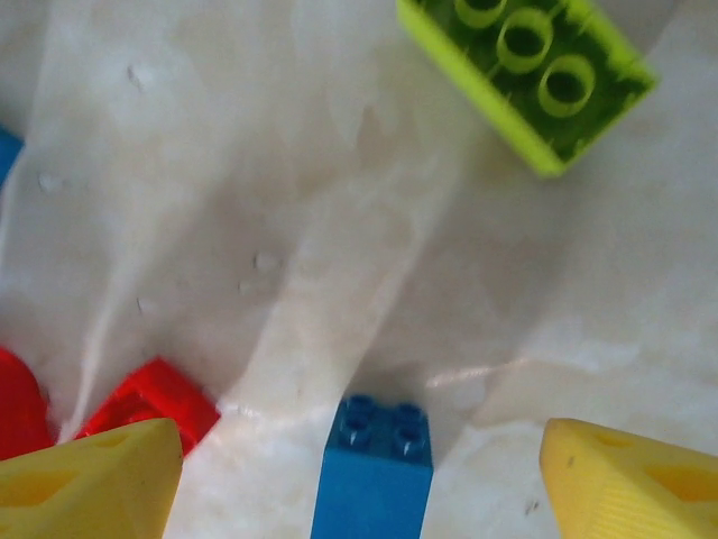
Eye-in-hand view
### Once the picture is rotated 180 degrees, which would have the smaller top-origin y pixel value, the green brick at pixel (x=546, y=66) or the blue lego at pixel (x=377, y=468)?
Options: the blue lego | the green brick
the blue lego

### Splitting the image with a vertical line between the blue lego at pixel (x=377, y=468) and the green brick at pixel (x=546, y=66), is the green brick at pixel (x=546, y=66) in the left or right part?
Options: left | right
right

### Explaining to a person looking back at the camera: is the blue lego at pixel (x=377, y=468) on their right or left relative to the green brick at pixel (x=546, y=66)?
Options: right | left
right

